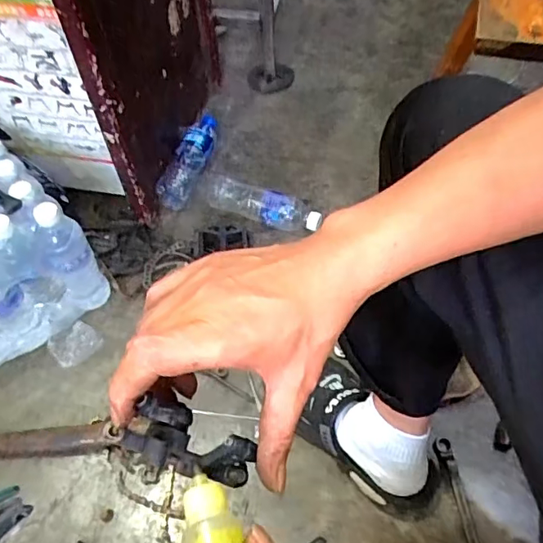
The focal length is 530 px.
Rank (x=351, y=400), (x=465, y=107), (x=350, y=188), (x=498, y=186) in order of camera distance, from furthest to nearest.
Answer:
(x=350, y=188) → (x=351, y=400) → (x=465, y=107) → (x=498, y=186)

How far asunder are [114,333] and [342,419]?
15.89 inches

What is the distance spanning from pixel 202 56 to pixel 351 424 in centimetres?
80.9

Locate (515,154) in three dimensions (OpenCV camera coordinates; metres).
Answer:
(0.144, -0.069, 0.314)

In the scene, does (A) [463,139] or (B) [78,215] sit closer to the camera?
(A) [463,139]

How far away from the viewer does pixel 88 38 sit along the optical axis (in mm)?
681

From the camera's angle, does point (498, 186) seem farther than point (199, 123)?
No

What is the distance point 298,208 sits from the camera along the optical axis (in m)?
0.965

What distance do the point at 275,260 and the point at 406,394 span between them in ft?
1.067

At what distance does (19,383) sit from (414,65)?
99.3 cm

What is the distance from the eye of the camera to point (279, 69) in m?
1.240

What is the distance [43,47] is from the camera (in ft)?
2.531

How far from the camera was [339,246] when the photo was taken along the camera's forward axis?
31.1 centimetres

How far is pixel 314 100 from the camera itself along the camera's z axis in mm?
1178

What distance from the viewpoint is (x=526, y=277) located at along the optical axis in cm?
36.1

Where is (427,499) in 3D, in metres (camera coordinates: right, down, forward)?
(0.206, 0.302, 0.705)

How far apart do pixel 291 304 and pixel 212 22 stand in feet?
3.097

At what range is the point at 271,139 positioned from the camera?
1121 mm

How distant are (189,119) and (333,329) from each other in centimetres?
88.5

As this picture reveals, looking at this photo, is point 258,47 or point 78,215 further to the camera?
point 258,47

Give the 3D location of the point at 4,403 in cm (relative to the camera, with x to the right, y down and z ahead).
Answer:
(-40.3, 19.9, 81.4)

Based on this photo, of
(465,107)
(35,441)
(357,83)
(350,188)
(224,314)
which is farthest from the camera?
(357,83)

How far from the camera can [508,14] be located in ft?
2.091
